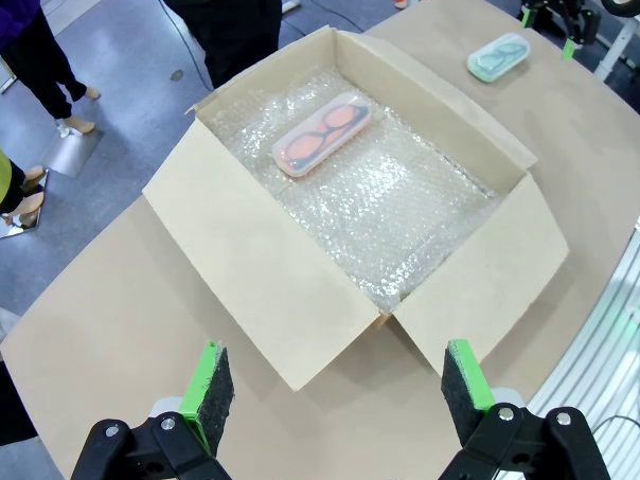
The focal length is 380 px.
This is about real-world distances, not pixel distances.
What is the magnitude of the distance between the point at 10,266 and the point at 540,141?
2.20m

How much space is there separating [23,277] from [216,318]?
1.67 metres

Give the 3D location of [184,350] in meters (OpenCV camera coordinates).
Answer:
(-0.177, 0.144, 0.468)

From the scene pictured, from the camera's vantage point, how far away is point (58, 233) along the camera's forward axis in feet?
5.13

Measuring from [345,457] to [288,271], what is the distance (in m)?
0.23

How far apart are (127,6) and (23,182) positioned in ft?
5.14

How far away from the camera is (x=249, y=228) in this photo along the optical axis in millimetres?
432

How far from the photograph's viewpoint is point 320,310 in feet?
1.29

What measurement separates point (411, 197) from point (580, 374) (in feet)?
1.48

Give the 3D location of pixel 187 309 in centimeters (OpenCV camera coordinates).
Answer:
(-17.8, 9.3, 48.8)

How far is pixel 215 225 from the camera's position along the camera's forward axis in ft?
1.48

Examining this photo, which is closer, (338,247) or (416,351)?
(416,351)

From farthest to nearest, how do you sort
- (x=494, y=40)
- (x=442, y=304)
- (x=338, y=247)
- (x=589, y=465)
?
1. (x=494, y=40)
2. (x=338, y=247)
3. (x=442, y=304)
4. (x=589, y=465)

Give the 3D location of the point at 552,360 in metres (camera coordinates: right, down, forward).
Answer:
(0.311, 0.160, 0.432)

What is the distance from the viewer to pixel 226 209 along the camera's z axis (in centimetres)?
44.7

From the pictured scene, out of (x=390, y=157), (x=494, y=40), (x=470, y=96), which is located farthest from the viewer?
(x=494, y=40)

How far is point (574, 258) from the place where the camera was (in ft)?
1.57

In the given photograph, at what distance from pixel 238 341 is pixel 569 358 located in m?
0.56

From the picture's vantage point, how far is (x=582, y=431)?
76mm

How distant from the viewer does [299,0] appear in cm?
207.2

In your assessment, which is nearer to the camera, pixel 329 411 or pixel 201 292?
pixel 329 411

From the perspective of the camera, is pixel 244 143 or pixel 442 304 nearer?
pixel 442 304

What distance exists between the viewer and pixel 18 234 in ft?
5.16
